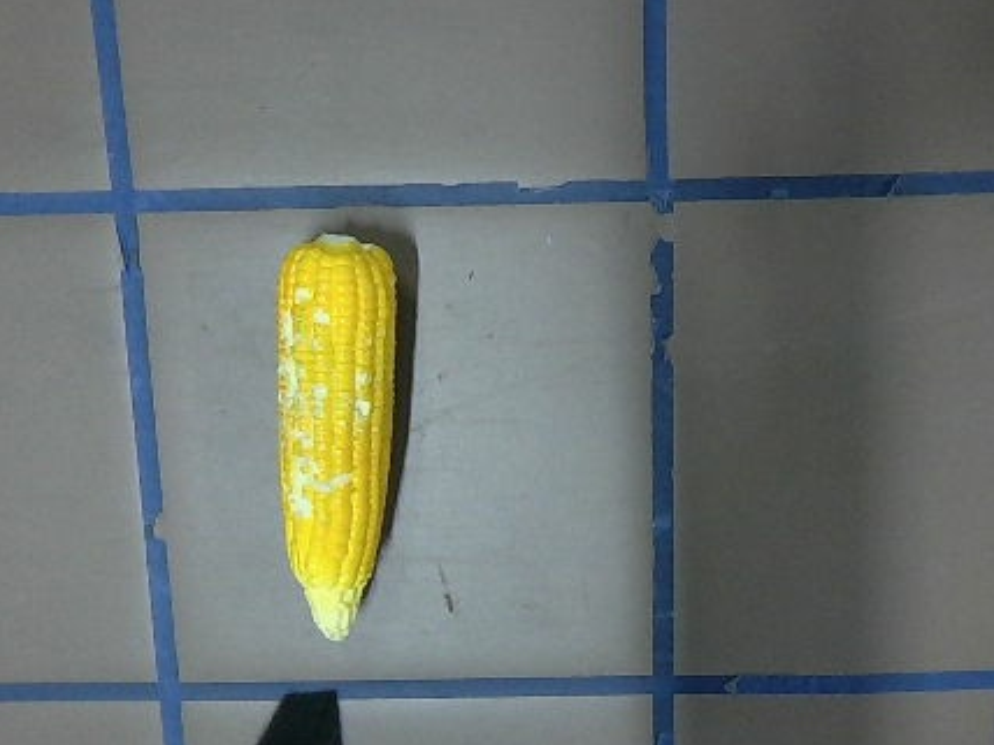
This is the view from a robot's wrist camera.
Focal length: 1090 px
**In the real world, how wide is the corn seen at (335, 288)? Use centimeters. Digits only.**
4.5

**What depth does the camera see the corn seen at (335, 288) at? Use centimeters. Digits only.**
44.1

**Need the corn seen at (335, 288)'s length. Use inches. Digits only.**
7.1

